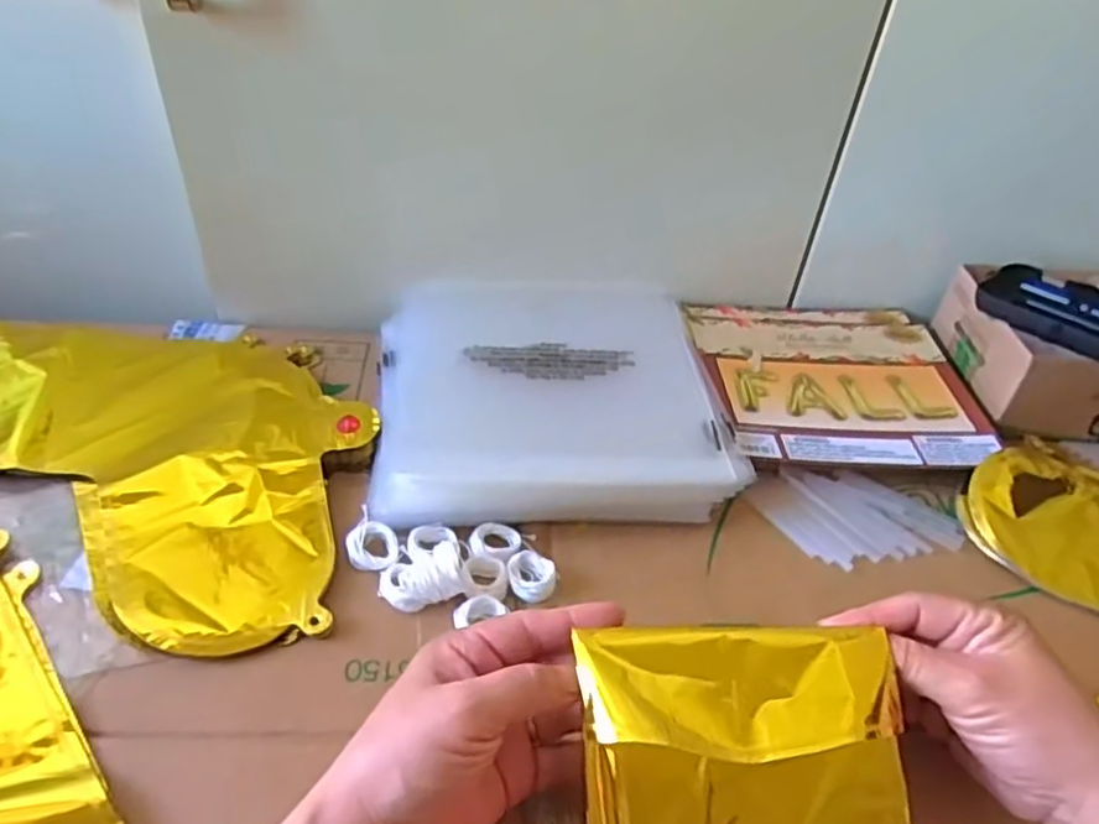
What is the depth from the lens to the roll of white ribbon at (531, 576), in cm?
43.8
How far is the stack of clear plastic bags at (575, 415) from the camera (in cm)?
55.0
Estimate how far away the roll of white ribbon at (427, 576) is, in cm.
42.3
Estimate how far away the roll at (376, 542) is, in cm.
44.2
